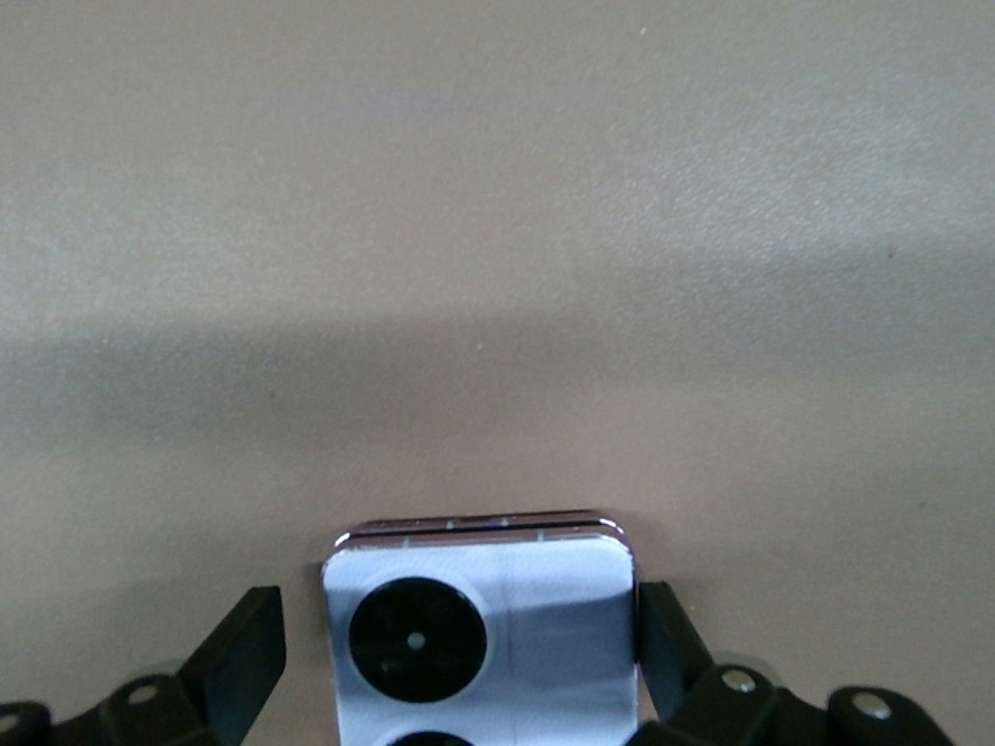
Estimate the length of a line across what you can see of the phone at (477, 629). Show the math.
True span ≈ 7.2 cm
Edge pixels: (331, 632), (635, 627)
Span in the image = √((635 − 331)² + (632 − 627)²) = 304 px
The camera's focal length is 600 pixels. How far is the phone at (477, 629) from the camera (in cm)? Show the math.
Depth = focal length × true span / span in the image = 600 × 7.2 / 304 = 14.2 cm
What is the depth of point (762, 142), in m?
0.139
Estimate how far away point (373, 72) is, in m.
0.139
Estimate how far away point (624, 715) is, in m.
0.143
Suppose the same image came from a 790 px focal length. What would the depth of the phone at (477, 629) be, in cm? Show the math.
Depth = focal length × true span / span in the image = 790 × 7.2 / 304 = 18.7 cm
